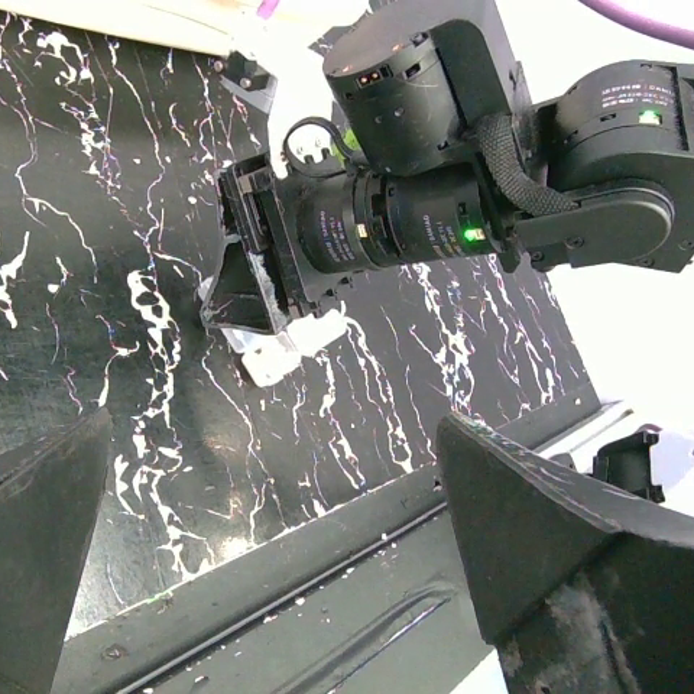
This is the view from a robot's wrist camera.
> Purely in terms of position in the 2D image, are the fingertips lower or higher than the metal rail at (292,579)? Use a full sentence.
The fingertips are higher in the 2D image.
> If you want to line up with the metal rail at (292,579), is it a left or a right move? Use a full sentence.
Relative to the gripper, the metal rail at (292,579) is on the right.
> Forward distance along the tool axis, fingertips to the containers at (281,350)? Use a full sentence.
Depth-wise, along the approach, the containers at (281,350) lie in front of the fingers by 18.0 centimetres.
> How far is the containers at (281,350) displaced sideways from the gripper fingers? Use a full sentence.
Seen from the wrist camera, the containers at (281,350) are offset from the fingertips by 0.2 centimetres right.
